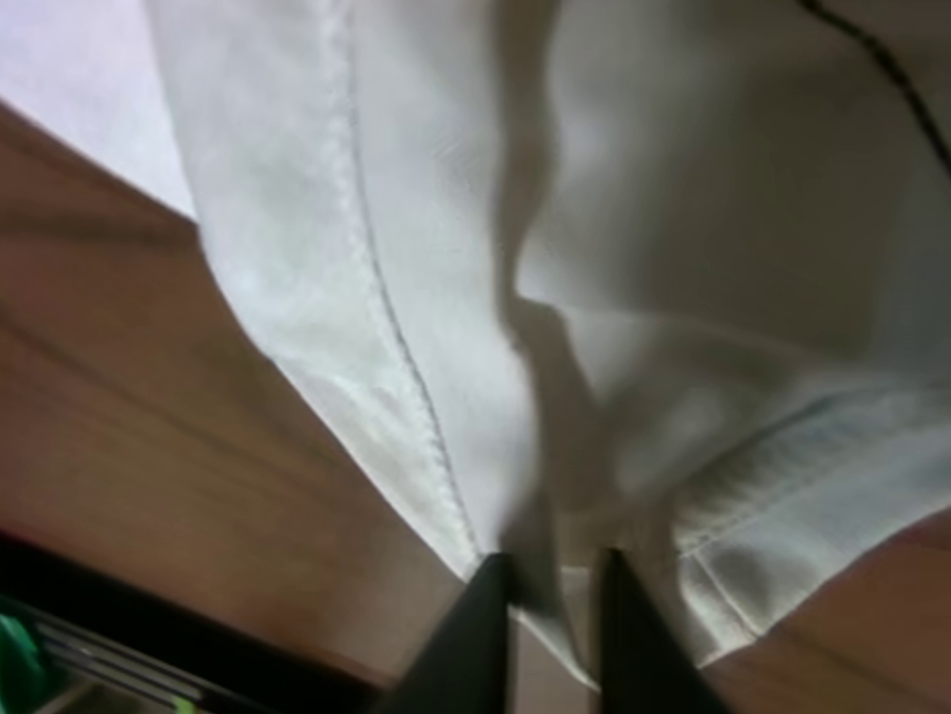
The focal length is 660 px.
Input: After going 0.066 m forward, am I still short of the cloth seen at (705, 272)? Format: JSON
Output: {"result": false}
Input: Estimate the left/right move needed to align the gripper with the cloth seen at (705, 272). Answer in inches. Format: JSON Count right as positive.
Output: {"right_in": 1.0}
